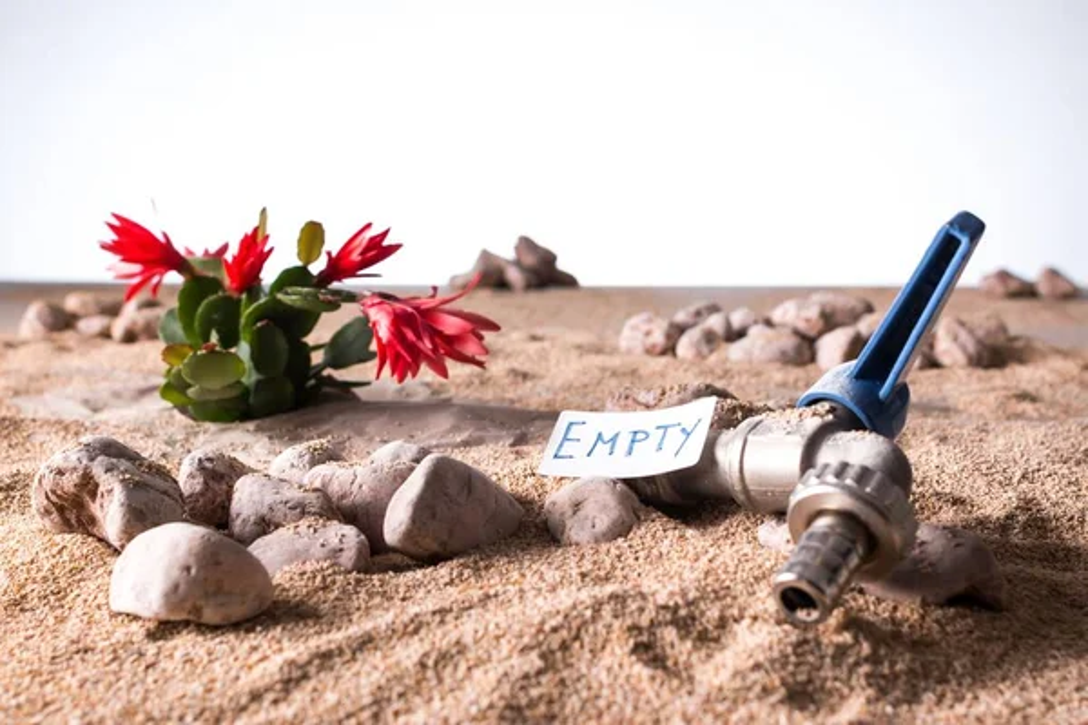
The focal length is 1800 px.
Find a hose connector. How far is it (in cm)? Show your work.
Pixel: (842, 537)
Edge pixels: (786, 617), (885, 473)
Apparent span = sqrt((885 - 786)^2 + (617 - 473)^2) = 175 px
Physical span ≈ 4.1 cm
Distance from the camera = focal length * physical span / apparent span = 1800 * 4.1 / 175 = 42.2 cm
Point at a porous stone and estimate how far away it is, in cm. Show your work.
Pixel: (189, 577)
Edge pixels: (113, 571), (271, 584)
Apparent span = sqrt((271 - 113)^2 + (584 - 571)^2) = 159 px
Physical span ≈ 3.9 cm
Distance from the camera = focal length * physical span / apparent span = 1800 * 3.9 / 159 = 44.2 cm
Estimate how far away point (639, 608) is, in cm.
43.2
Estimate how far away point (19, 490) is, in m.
0.590
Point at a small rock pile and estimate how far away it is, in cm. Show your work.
Pixel: (262, 517)
Edge pixels: (48, 524), (519, 506)
Apparent span = sqrt((519 - 48)^2 + (524 - 506)^2) = 471 px
Physical span ≈ 13.2 cm
Distance from the camera = focal length * physical span / apparent span = 1800 * 13.2 / 471 = 50.4 cm
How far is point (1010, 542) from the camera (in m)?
0.521
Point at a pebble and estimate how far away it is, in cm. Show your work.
Pixel: (925, 568)
Edge pixels: (757, 537), (1003, 580)
Apparent span = sqrt((1003 - 757)^2 + (580 - 537)^2) = 250 px
Physical span ≈ 6.3 cm
Distance from the camera = focal length * physical span / apparent span = 1800 * 6.3 / 250 = 45.4 cm
